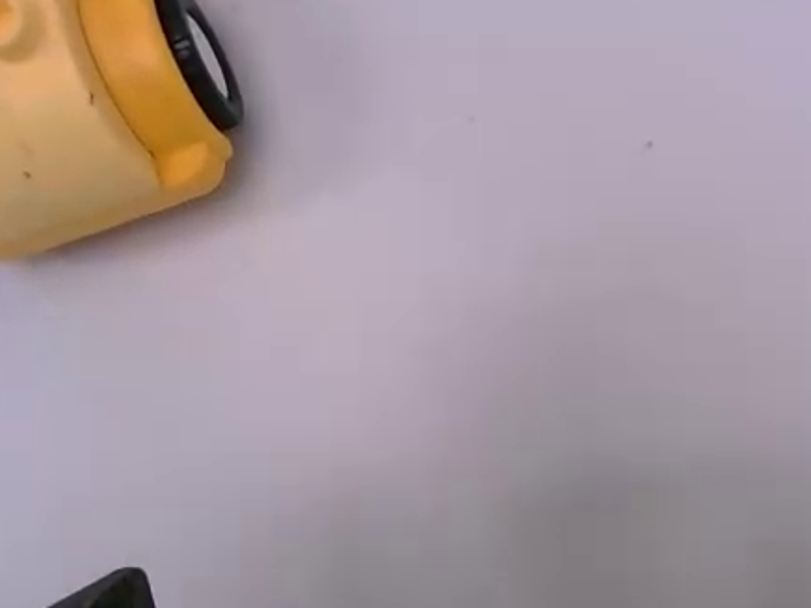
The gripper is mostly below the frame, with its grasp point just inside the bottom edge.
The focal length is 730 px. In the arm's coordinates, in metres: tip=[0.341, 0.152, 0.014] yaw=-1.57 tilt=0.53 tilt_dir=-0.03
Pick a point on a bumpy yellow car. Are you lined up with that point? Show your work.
Bumpy yellow car: pixel (75, 90)
Where the gripper would land: (511, 532)
Offset right in the image ≈ -0.068 m
Offset up in the image ≈ 0.076 m
Image right, in the arm's axes = (cos(yaw), sin(yaw)) = (cos(-1.57), sin(-1.57)) = (0.001, -1.000)
Image up, in the arm's axes = (-sin(yaw), cos(yaw)) = (1.000, 0.001)
Move = offset right * image right + offset up * image up = -0.068 * (0.001, -1.000) + 0.076 * (1.000, 0.001) = (0.076, 0.068) m
Goal = tip + move = (0.341, 0.152) + (0.076, 0.068) = (0.417, 0.220) m
Length of the move = sqrt(0.076^2 + 0.068^2) = 0.102 m
Lined up (within 0.02 m)? 0.102 >= 0.02, so no
